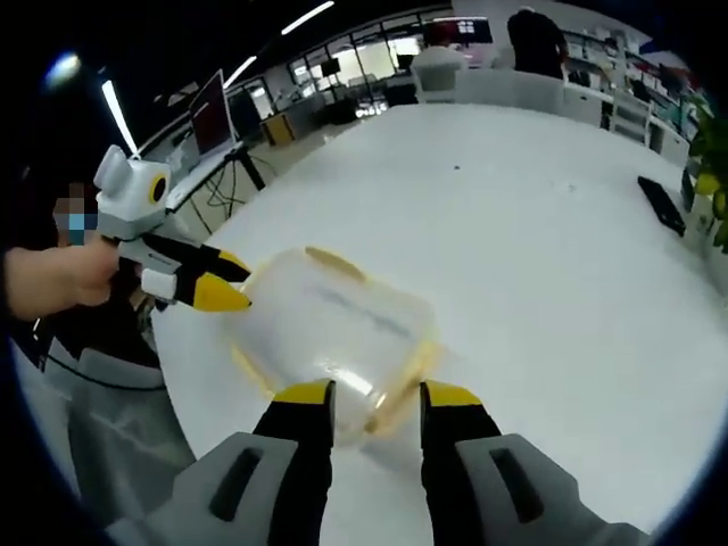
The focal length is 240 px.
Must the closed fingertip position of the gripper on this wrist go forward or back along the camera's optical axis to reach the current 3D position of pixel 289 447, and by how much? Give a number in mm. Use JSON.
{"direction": "back", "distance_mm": 74}

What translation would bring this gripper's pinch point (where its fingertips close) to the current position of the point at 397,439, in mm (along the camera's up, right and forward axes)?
(-72, 7, 30)

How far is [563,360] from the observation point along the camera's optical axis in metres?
0.151

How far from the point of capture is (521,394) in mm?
149

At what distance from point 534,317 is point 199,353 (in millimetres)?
423

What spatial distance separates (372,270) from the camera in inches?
11.01

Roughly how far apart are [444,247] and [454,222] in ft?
0.154

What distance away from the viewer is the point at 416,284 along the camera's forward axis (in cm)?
24.8

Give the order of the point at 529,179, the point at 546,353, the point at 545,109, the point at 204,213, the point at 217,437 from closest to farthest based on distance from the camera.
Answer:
the point at 546,353 < the point at 217,437 < the point at 529,179 < the point at 545,109 < the point at 204,213

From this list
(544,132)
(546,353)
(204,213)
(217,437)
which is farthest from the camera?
(204,213)

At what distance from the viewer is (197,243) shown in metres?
0.201

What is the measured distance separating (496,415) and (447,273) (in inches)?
5.90

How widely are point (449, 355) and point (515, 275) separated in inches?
4.31

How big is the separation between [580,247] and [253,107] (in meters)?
5.868

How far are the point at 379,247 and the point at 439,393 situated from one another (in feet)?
0.739

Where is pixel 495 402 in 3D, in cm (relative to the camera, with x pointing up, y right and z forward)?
(-9.8, 9.5, 15.4)

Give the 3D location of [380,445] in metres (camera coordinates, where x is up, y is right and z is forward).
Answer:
(-0.133, 0.005, 0.158)

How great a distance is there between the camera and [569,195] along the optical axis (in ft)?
0.874

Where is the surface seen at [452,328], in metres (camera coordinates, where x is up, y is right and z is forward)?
(-0.046, 0.070, 0.207)

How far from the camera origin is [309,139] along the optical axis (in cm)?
385.9

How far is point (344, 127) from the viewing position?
145.22 inches

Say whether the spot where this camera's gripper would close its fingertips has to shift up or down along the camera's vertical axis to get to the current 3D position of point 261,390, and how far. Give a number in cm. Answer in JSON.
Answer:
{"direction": "down", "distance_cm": 6.5}

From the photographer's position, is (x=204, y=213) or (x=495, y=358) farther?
(x=204, y=213)

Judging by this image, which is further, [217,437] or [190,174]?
[190,174]

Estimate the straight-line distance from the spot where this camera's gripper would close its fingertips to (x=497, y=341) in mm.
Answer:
111

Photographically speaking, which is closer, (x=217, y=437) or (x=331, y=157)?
(x=217, y=437)

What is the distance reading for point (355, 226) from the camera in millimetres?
344
